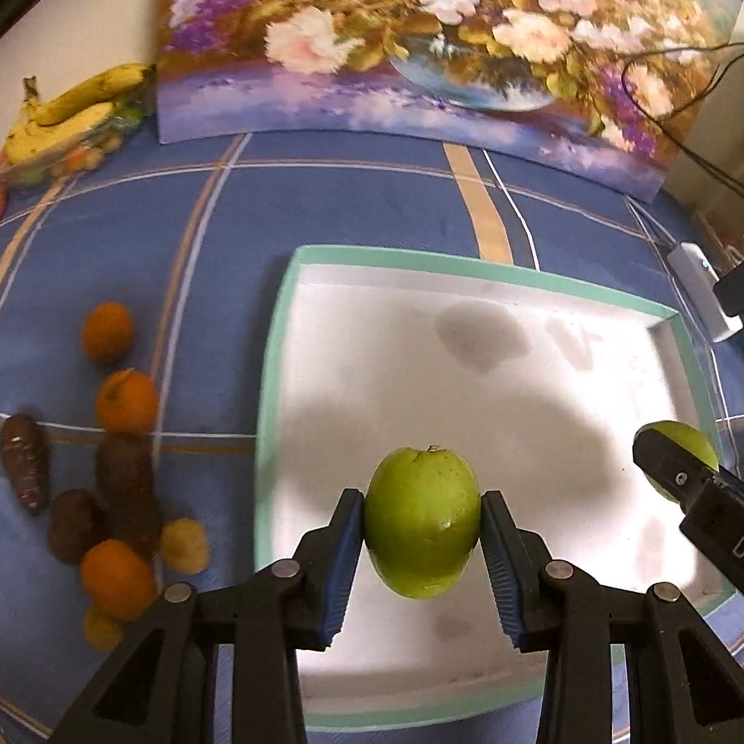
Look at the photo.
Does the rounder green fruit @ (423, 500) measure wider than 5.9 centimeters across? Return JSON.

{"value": false}

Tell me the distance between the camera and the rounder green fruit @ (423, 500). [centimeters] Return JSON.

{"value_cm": 9.6}

